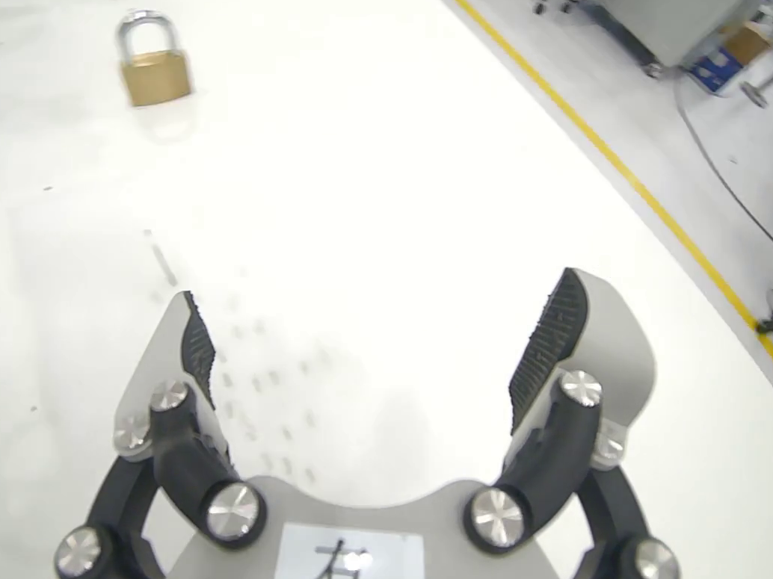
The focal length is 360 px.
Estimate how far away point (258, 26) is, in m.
0.323
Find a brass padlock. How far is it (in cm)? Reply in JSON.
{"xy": [156, 76], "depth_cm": 23.8}
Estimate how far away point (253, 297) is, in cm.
21.5
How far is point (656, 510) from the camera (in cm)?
22.0
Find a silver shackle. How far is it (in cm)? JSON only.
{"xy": [159, 19], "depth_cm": 21.3}
